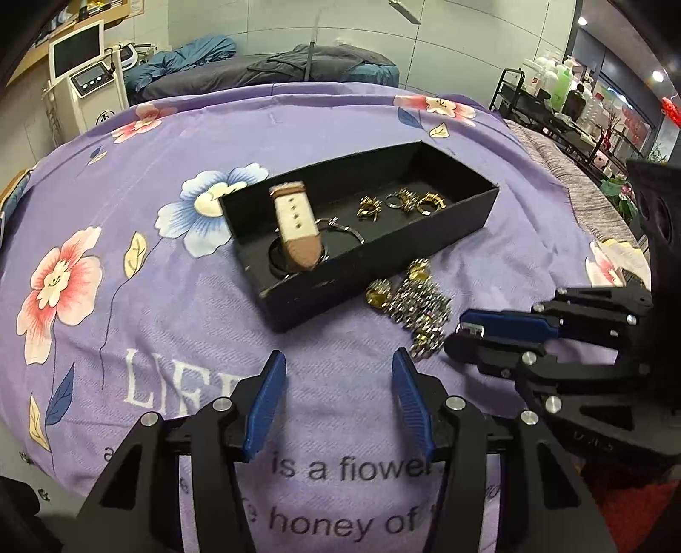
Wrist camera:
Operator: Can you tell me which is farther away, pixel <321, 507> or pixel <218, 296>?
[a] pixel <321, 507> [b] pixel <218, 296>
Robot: [b]
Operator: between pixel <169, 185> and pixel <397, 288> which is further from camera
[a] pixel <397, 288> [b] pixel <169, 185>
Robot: [b]
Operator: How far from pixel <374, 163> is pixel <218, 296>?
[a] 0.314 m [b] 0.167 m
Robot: [b]
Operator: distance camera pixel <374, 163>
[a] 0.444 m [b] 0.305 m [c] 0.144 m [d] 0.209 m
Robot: [d]
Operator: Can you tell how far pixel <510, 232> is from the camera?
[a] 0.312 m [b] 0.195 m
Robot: [b]
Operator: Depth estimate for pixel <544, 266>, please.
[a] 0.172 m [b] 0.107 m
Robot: [a]
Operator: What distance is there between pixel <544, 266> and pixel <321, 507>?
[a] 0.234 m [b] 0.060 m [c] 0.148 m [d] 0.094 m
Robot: [a]
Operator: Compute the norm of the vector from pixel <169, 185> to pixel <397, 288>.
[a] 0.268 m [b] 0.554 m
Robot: [a]
